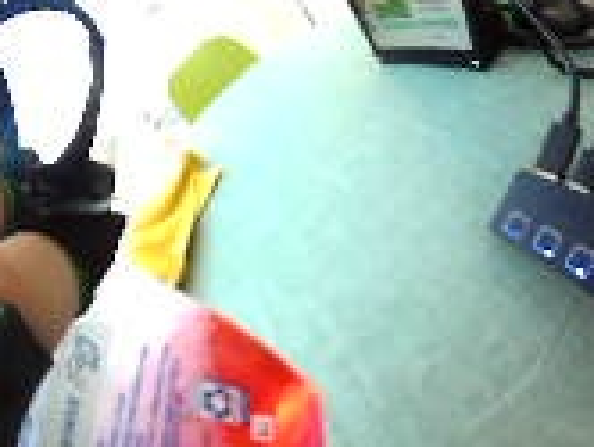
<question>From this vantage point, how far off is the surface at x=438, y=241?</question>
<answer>16.1 centimeters</answer>
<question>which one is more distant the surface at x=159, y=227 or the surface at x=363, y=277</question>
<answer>The surface at x=159, y=227</answer>
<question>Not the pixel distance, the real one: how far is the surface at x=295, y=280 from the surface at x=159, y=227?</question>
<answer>25.1 centimeters</answer>
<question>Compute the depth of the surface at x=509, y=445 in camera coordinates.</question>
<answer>8.3 centimeters</answer>
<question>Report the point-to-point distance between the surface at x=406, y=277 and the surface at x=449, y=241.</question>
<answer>3.4 centimeters</answer>
